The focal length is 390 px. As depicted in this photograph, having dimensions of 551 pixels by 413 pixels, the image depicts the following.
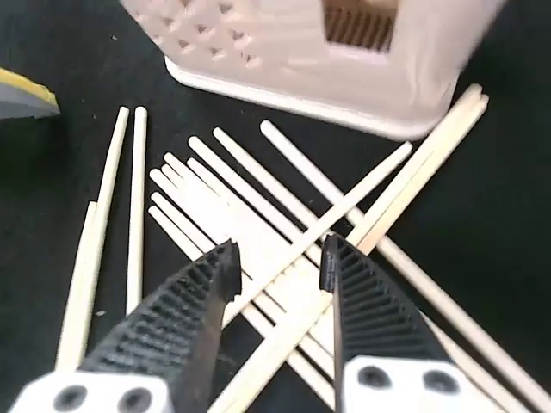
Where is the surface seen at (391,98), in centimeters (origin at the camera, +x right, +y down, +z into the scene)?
(4.8, -4.0, 15.4)

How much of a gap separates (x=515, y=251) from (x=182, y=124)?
0.162 metres

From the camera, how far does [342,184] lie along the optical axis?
17.8cm

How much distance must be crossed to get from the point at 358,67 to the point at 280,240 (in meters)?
0.080

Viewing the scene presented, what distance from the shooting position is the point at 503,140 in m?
0.167

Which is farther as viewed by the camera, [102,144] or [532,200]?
[102,144]

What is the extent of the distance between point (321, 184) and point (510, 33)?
109 mm

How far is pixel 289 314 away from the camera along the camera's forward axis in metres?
0.168

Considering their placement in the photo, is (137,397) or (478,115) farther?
(478,115)

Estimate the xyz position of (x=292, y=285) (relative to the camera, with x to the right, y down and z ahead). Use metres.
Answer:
(0.009, 0.037, 0.171)

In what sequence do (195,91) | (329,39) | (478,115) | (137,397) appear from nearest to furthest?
(137,397)
(329,39)
(478,115)
(195,91)

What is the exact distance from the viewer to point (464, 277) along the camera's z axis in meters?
0.159

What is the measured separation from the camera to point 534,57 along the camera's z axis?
0.563 feet

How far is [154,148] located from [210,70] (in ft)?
0.162

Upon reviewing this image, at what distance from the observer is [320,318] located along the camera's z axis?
0.166 meters

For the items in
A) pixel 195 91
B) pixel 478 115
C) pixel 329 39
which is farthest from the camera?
pixel 195 91

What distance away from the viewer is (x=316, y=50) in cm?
14.2

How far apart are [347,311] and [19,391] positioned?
7.24 inches

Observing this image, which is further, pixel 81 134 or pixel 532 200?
pixel 81 134

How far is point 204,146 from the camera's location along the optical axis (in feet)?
0.644

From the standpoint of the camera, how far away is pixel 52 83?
8.94 inches

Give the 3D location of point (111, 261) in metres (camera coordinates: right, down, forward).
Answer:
(-0.080, 0.030, 0.196)
